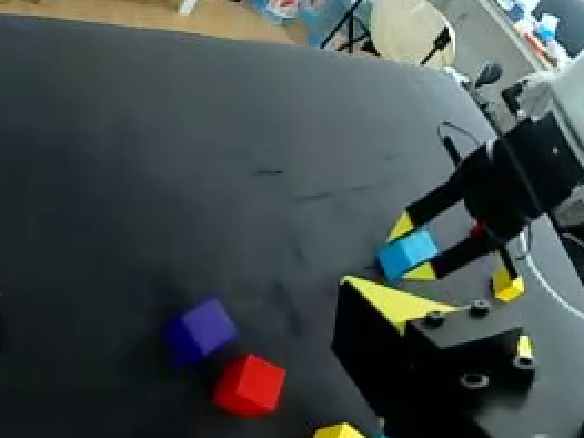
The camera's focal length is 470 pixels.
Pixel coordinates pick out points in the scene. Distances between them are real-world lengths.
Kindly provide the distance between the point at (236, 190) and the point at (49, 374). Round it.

22 cm

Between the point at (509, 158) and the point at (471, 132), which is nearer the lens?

the point at (509, 158)

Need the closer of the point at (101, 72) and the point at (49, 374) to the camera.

the point at (49, 374)

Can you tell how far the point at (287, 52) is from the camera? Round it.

56 cm

